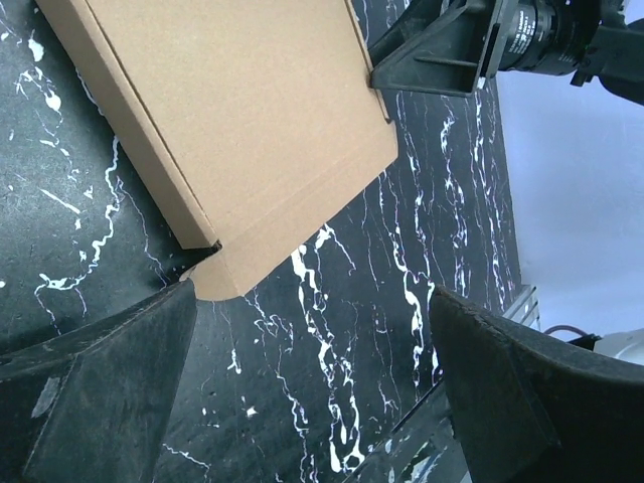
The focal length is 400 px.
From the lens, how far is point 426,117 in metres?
0.44

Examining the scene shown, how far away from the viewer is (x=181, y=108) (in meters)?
0.18

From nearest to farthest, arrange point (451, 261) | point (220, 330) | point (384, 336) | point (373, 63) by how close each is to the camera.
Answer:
point (220, 330), point (373, 63), point (384, 336), point (451, 261)

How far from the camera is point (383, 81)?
302mm

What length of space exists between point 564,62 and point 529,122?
14.54 inches

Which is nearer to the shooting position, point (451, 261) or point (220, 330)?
point (220, 330)

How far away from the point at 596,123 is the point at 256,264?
653 millimetres

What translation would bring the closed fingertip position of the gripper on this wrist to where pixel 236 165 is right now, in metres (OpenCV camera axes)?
(-0.039, -0.060, 0.057)

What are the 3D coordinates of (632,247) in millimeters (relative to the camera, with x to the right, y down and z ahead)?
(507, 5, 621)

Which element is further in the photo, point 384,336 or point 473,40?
point 384,336

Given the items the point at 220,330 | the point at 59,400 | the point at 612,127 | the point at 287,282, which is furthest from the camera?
the point at 612,127

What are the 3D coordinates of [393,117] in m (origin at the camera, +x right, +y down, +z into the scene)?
(0.079, -0.126, 0.392)

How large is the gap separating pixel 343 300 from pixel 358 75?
173 mm

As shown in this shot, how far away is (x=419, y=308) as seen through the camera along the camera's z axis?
16.05 inches

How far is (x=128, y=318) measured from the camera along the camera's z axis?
0.10m

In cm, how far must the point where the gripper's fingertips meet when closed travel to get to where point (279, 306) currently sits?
12.1

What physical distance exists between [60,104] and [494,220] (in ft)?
1.88

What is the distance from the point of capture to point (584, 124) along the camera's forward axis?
0.62 metres

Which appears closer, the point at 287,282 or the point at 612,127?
the point at 287,282

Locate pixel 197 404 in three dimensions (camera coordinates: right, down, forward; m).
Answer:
(-0.065, 0.088, 0.217)

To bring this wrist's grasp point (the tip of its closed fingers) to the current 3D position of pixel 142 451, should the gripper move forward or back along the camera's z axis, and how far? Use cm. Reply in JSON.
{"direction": "back", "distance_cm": 4.4}

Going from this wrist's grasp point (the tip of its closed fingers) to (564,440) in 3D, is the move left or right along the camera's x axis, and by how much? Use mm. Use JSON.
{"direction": "right", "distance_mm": 45}

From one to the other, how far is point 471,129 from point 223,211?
1.517 ft

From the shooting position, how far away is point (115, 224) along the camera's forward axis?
19.0cm

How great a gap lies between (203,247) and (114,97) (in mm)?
79

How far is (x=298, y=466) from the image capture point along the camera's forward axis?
10.65 inches

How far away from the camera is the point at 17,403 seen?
0.201 feet
